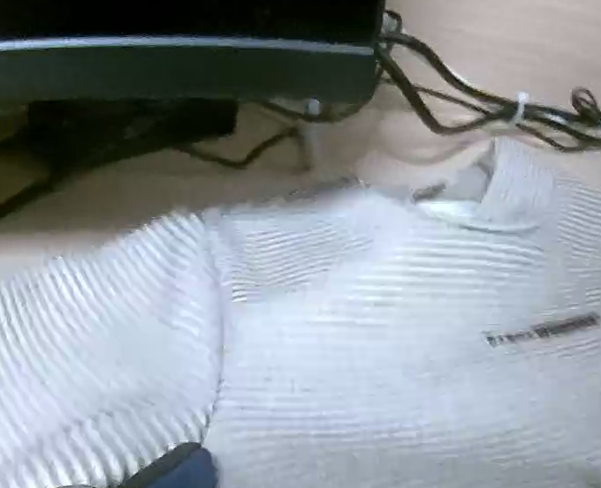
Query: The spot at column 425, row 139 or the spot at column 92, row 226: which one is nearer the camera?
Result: the spot at column 92, row 226
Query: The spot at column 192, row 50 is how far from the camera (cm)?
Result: 18.3 centimeters
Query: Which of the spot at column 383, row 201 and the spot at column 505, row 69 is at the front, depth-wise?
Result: the spot at column 383, row 201
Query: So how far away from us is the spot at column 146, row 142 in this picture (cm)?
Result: 33.7 centimeters
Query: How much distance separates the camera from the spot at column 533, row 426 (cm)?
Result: 19.1 centimeters
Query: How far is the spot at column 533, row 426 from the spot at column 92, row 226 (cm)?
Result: 19.6 centimeters
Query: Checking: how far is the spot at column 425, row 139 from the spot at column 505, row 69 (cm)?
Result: 9.1 centimeters
